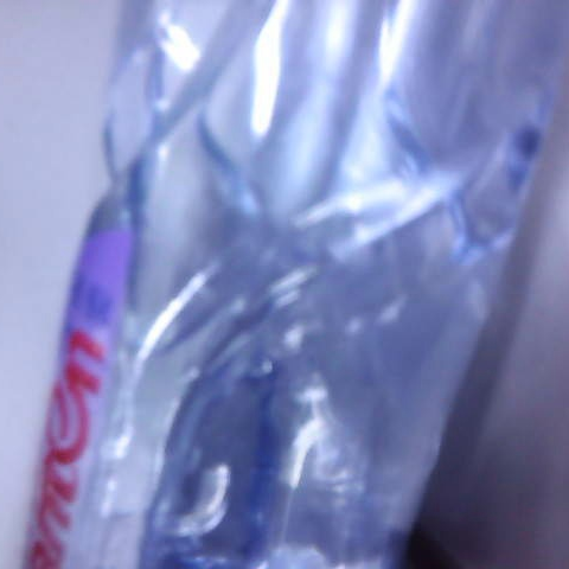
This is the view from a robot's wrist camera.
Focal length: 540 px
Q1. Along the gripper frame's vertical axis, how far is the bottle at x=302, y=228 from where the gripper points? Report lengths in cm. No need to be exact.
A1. 4 up

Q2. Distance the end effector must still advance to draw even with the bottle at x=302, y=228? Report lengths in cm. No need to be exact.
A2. 3

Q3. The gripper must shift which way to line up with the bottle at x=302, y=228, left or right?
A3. right

